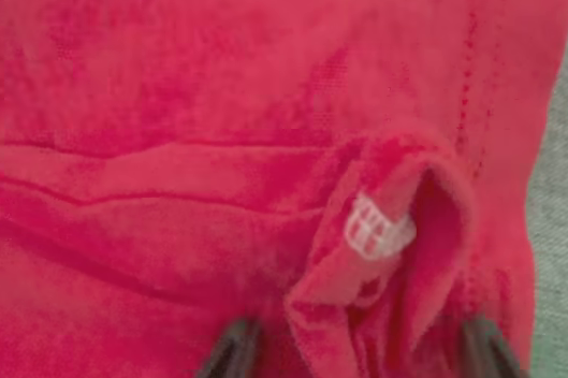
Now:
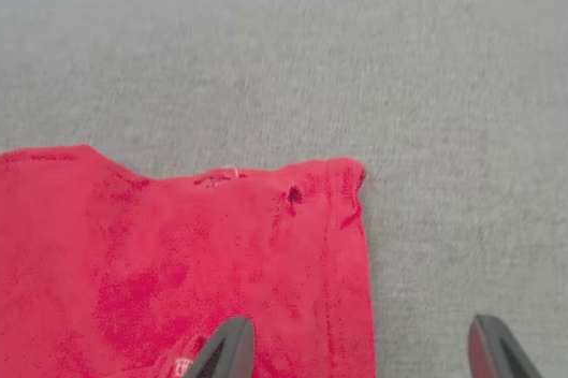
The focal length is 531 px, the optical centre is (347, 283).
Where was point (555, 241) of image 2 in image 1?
out of view
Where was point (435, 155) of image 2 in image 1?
out of view
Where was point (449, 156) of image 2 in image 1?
out of view
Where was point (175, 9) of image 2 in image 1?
out of view
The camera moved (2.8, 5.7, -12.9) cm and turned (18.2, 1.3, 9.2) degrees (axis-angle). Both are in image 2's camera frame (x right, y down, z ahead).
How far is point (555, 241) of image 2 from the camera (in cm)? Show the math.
Same point in image 1: out of view, so can't triangulate
Depth by eye ≈ 22.6 cm
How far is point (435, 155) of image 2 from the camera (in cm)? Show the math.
Same point in image 1: out of view, so can't triangulate
Depth by eye ≈ 25.0 cm
